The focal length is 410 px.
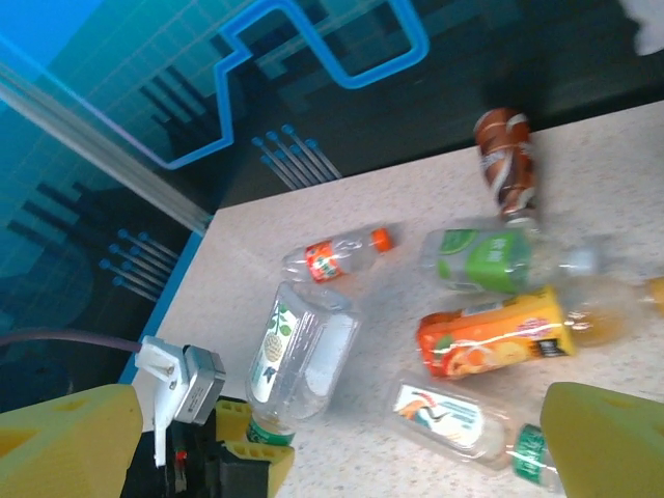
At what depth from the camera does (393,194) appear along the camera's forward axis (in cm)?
59.9

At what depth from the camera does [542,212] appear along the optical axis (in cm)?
44.0

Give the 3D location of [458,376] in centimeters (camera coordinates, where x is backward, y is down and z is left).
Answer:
(-36.6, 11.1, -11.3)

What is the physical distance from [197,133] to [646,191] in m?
0.651

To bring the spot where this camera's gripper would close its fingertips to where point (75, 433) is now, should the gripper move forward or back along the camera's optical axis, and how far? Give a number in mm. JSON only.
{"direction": "back", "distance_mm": 22}

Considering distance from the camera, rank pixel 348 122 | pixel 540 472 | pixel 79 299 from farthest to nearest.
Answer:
pixel 79 299, pixel 348 122, pixel 540 472

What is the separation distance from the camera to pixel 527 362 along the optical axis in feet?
1.208

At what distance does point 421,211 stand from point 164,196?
2.008ft

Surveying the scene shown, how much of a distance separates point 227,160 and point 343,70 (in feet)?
1.061

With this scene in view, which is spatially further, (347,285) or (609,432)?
(347,285)

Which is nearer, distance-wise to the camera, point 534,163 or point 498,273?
point 498,273

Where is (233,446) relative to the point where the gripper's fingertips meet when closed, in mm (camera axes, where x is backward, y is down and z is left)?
(-208, 110, 76)

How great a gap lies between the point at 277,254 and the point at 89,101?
442 millimetres

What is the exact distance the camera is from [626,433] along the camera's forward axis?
0.068 meters

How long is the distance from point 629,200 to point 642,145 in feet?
0.226

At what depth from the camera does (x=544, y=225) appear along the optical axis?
430mm

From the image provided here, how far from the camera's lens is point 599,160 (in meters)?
0.432

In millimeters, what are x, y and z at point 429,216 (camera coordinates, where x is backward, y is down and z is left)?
(-536, -49, -126)

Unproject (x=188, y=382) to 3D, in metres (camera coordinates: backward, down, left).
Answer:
(-0.277, 0.089, 0.100)

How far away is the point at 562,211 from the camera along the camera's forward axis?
1.398ft

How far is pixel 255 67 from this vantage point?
55.8 cm

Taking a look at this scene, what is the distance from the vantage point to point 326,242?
546 millimetres

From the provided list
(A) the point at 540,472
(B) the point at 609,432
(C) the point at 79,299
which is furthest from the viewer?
(C) the point at 79,299

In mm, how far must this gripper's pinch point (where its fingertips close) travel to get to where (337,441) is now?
387

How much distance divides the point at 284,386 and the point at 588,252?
0.280 m

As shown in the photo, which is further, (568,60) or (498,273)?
(568,60)

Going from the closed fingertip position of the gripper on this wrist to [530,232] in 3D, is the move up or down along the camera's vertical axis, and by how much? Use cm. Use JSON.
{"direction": "up", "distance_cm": 5.4}
